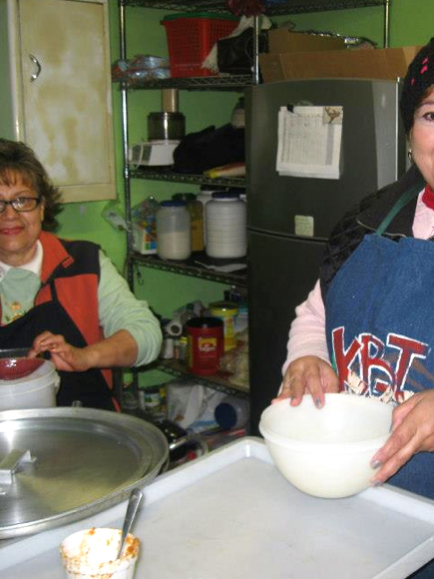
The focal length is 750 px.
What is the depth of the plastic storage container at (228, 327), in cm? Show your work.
Edges: (214, 303), (232, 349)
Actual span ≈ 23.5 cm
Apparent span = √((232 − 214)² + (349 − 303)²) = 49 px
Distance = focal length × actual span / apparent span = 750 × 23.5 / 49 = 359.7 cm
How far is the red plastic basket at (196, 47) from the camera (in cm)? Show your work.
Edges: (161, 21), (238, 21)
Actual span ≈ 34.3 cm
Apparent span = 238 − 161 = 77 px
Distance = focal length × actual span / apparent span = 750 × 34.3 / 77 = 334.1 cm
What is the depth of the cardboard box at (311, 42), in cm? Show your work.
Edges: (267, 41), (344, 41)
Actual span ≈ 29.4 cm
Apparent span = 344 − 267 = 77 px
Distance = focal length × actual span / apparent span = 750 × 29.4 / 77 = 286.4 cm
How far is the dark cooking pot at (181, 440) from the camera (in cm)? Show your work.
Edges: (165, 419), (180, 464)
Actual span ≈ 8.8 cm
Apparent span = √((180 − 165)² + (464 − 419)²) = 47 px
Distance = focal length × actual span / apparent span = 750 × 8.8 / 47 = 140.4 cm
